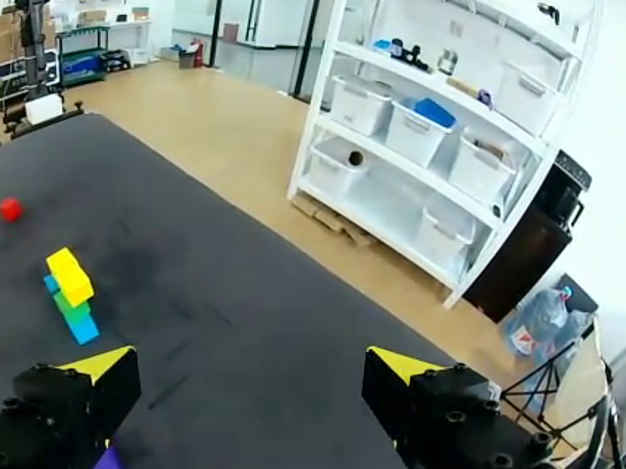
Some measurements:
Compute the depth of the dark table seen at (233, 259) in camera coordinates.

45.8 cm

depth from camera for the red cube seen at (8, 209)

34.5 cm

How far away from the viewer does the purple cube seen at (108, 463) sit?

18.2 cm

How far away does the spot at pixel (117, 295) sit from the point where this was shot?

35.0 cm

How much distance separates the camera from the spot at pixel (93, 90)?

249.8 cm

How far away does the spot at pixel (392, 293) sit from the point where this was shot?

152.9 cm

Which one is farther, camera-wise: the spot at pixel (92, 227) or the spot at pixel (373, 200)?

The spot at pixel (373, 200)

Find the distance between the spot at pixel (481, 58) and the camera.

132.6 cm

